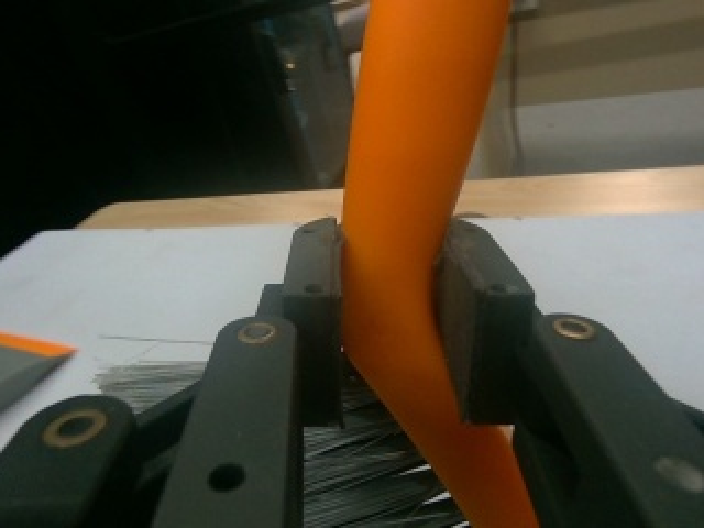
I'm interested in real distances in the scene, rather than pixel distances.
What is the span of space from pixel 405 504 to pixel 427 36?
0.646ft

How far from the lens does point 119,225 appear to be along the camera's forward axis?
618mm

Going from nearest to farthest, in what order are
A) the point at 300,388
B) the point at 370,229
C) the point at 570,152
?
the point at 300,388 < the point at 370,229 < the point at 570,152

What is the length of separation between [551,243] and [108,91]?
3.658 feet

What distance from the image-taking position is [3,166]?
0.977 meters

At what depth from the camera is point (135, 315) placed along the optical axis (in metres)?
0.406

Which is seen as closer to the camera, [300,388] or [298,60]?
[300,388]

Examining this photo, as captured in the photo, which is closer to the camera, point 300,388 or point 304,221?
point 300,388

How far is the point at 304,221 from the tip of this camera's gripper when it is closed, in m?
0.391

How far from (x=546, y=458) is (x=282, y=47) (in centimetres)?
164.6

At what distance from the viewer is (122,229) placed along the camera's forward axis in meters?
0.565

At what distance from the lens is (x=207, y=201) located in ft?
2.015

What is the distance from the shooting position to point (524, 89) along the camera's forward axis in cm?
138.4

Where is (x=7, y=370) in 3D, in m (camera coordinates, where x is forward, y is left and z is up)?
(0.380, 0.276, -0.086)

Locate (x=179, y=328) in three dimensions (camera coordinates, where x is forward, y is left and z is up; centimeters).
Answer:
(37.3, 13.5, -5.1)

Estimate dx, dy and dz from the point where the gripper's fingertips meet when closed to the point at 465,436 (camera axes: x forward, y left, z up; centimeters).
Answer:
(-1.6, -1.4, -2.8)

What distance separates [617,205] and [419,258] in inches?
13.99

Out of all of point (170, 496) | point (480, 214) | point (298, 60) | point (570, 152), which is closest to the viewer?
point (170, 496)

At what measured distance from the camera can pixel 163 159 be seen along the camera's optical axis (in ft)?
4.050

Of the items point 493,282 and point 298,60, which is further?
point 298,60

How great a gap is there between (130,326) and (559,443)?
1.282 feet

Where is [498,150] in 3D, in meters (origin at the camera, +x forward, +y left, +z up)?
(1.526, -0.467, 0.362)

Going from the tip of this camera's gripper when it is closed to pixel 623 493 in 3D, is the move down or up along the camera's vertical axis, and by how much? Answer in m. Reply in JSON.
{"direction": "down", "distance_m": 0.016}

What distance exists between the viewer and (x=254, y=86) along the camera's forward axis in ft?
4.746

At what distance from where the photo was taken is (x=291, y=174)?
1643 mm

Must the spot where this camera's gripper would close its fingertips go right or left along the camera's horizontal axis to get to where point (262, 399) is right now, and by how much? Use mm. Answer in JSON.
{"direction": "left", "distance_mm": 20}

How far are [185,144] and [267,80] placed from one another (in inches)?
14.31
